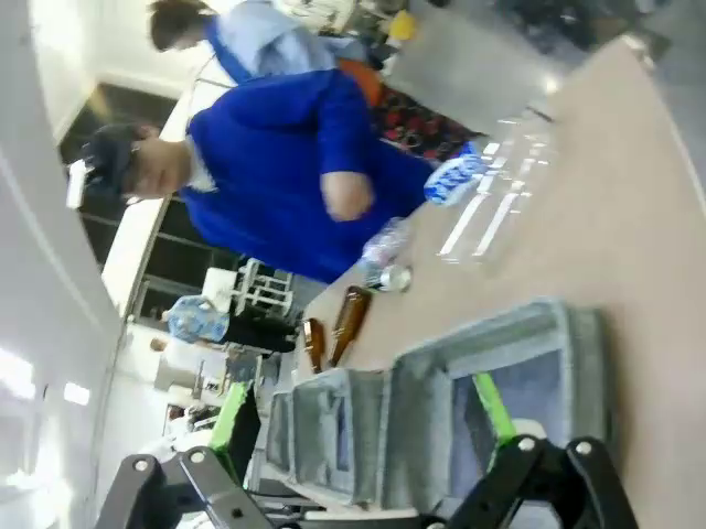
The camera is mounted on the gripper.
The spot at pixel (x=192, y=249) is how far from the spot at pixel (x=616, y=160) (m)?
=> approximately 5.76 m
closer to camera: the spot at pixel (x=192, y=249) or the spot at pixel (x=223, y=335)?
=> the spot at pixel (x=223, y=335)
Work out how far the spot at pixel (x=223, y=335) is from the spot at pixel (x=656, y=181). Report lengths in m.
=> approximately 4.92 m
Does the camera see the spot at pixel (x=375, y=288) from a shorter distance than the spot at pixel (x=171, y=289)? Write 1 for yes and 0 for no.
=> 1
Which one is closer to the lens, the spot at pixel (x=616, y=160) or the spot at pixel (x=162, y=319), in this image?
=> the spot at pixel (x=616, y=160)
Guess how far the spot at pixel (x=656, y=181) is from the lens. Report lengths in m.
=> approximately 0.29 m
